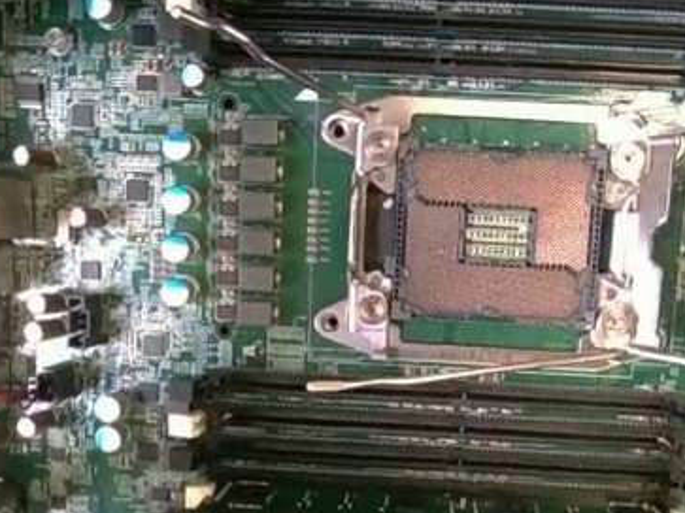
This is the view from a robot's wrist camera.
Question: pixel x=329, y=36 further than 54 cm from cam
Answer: no

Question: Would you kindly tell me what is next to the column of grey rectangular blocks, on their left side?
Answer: A column of round components with blue and white tops is to the left of the grey blocks.

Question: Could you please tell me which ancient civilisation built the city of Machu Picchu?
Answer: Machu Picchu was built by the Inca civilisation.

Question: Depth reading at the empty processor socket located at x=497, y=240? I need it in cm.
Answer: 21

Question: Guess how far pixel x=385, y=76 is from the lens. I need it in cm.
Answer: 22

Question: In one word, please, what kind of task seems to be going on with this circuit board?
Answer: Assembly

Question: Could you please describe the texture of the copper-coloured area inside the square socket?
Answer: It is covered with a dense, fine pattern of tiny dots.

